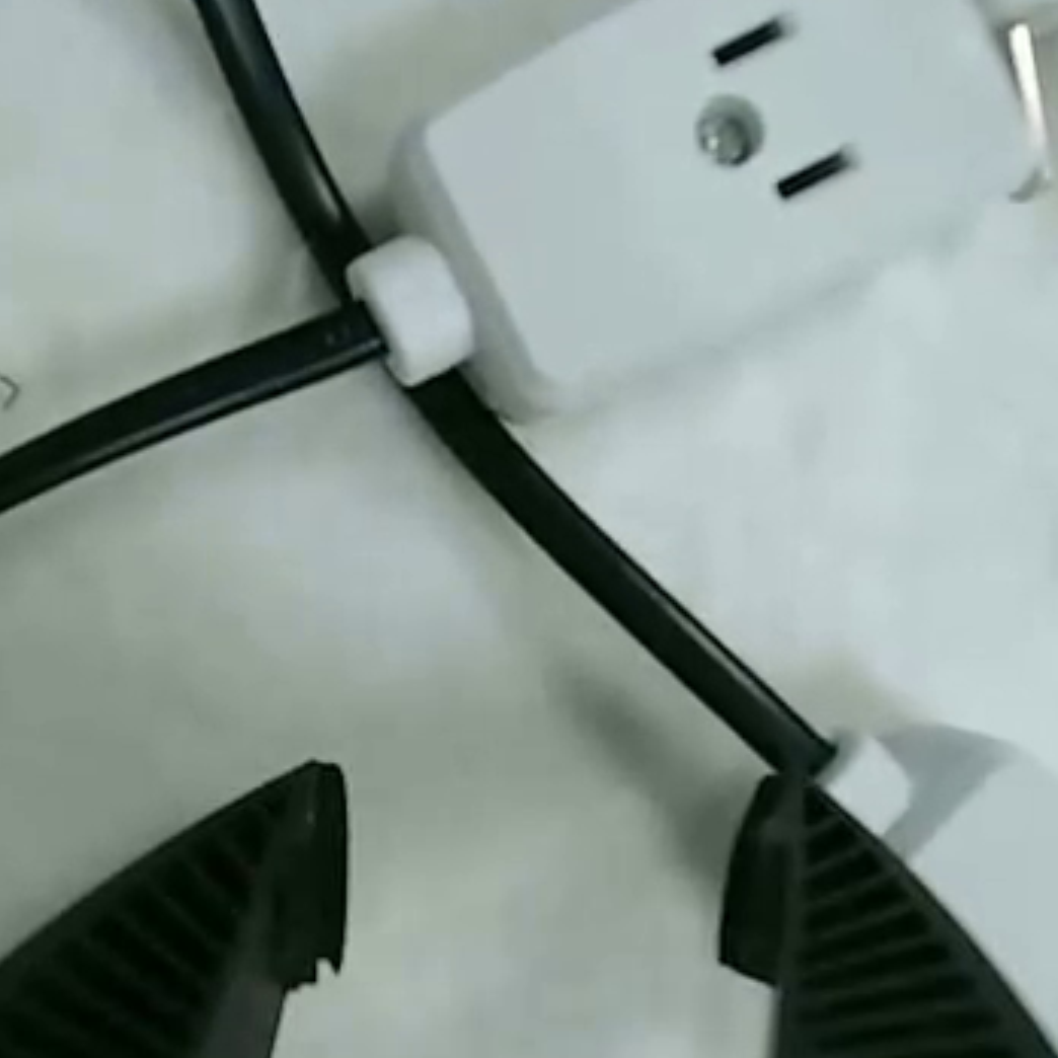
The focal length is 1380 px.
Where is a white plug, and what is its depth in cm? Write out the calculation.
Pixel: (749, 138)
Opposite edges: (460, 287), (984, 16)
Apparent size = sqrt((984 - 460)**2 + (287 - 16)**2) = 590 px
True size ~ 5.1 cm
Depth = focal length * true size / apparent size = 1380 * 5.1 / 590 = 11.9 cm
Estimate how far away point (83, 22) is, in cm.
13.0
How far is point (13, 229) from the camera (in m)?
0.130
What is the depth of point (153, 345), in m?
0.132
